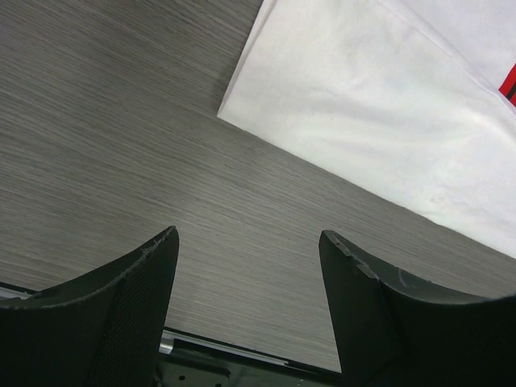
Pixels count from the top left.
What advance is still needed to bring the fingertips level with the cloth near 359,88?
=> about 6 in
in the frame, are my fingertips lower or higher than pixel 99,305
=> higher
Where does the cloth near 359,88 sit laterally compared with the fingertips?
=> 3 in right
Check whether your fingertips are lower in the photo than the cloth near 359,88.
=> yes
